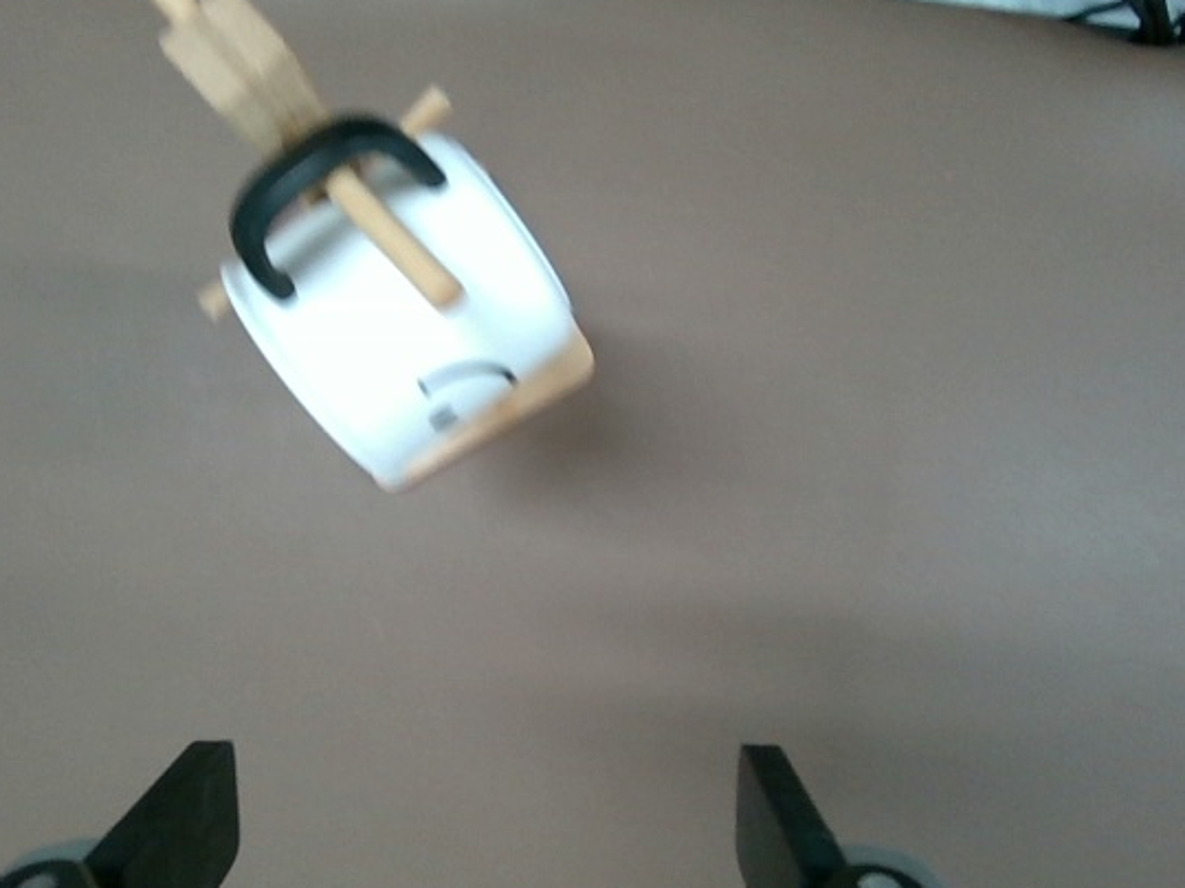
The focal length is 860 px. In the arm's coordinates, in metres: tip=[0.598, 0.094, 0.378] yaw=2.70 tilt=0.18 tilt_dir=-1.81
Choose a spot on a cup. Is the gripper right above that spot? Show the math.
Cup: pixel (410, 337)
Spot straight below the gripper: (549, 615)
Error right in the image ≈ -0.033 m
Error up in the image ≈ 0.113 m
Image right, in the arm's axes = (cos(yaw), sin(yaw)) = (cos(2.70), sin(2.70)) = (-0.904, 0.427)
Image up, in the arm's axes = (-sin(yaw), cos(yaw)) = (-0.427, -0.904)
Move = error right × image right + error up × image up = -0.033 × (-0.904, 0.427) + 0.113 × (-0.427, -0.904) = (-0.018, -0.116) m
Goal = tip + move = (0.598, 0.094) + (-0.018, -0.116) = (0.580, -0.022) m
Length of the move = √((-0.018)² + (-0.116)²) = 0.117 m
Lined up (within 0.02 m)? 0.117 ≥ 0.02, so no
